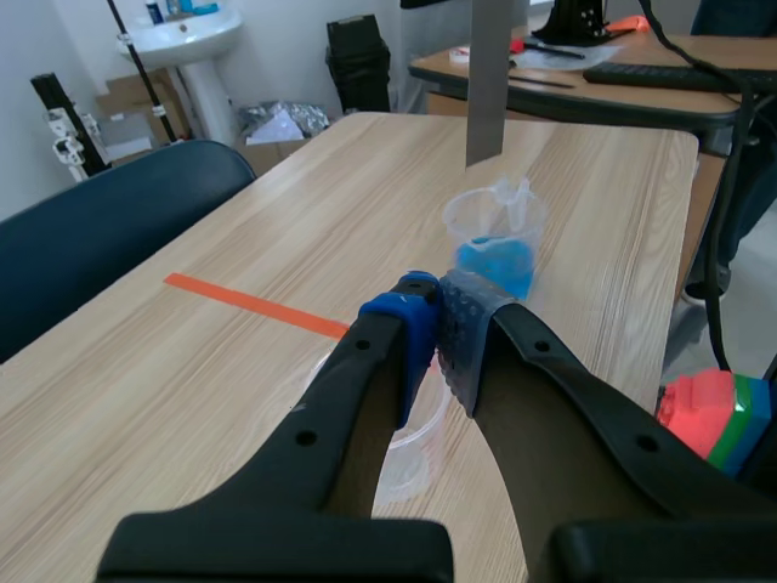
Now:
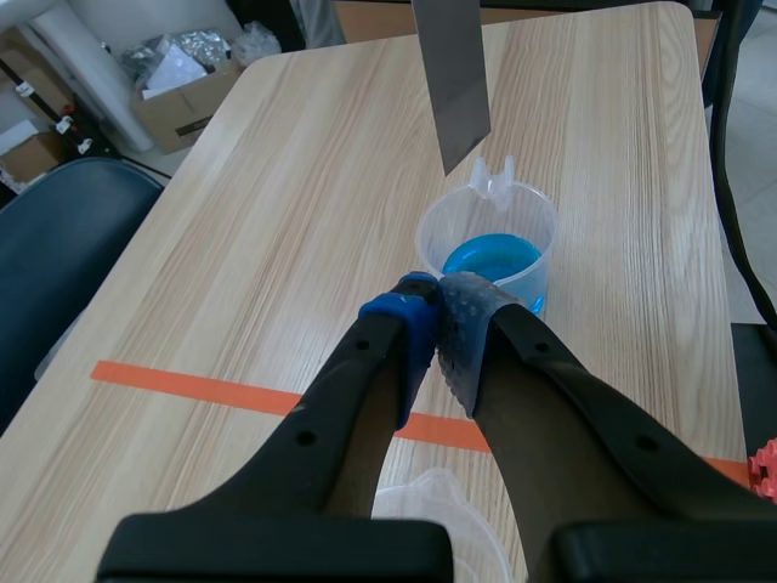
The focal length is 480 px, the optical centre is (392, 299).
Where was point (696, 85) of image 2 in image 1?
[687, 186]
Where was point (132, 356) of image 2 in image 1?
[201, 274]
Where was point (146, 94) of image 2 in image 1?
[249, 140]
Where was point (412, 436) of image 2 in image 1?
hidden
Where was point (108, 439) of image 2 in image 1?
[165, 320]
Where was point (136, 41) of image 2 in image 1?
[255, 101]
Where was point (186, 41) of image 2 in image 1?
[295, 110]
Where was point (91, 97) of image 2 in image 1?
[203, 134]
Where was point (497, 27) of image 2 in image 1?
[547, 124]
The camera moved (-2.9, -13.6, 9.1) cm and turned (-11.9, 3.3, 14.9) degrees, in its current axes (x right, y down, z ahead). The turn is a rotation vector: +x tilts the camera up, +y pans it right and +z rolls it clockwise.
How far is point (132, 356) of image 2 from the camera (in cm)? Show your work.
Match in image 1: (201, 274)
Lens distortion: small
Without the rotation = (201, 274) rotated by (11.9, -3.3, -14.9) degrees = (150, 228)
Disparity in y = 228 - 356 = -128 px
Pixels from centre = 228 - 299 = -71 px
Depth = (focal length × move down - pixels from centre × move ahead) / disparity = (480 × (-13.6) - (-71) × 9.1) / (-128) = (-6528 - (-646.1)) / (-128) = -5881.9 / (-128) = 46.0 cm
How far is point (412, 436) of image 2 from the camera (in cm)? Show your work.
Match in image 1: hidden, so can't triangulate
Estimated depth ≈ 34.0 cm
